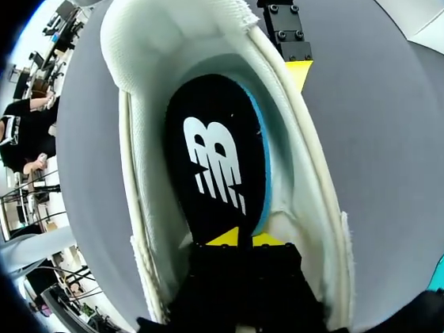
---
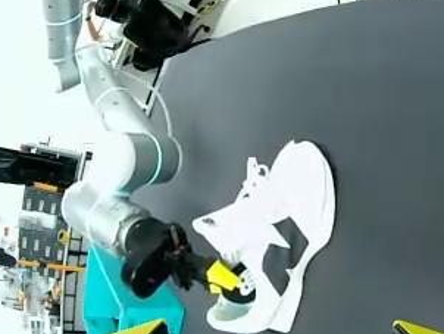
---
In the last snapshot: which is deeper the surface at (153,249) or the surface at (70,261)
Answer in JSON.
{"answer": "surface at (70,261)"}
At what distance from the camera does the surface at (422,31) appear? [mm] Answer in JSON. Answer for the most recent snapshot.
{"answer_mm": 353}
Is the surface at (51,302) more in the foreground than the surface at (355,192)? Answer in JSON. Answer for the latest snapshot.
{"answer": false}
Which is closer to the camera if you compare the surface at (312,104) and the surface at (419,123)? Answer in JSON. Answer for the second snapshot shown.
{"answer": "surface at (419,123)"}
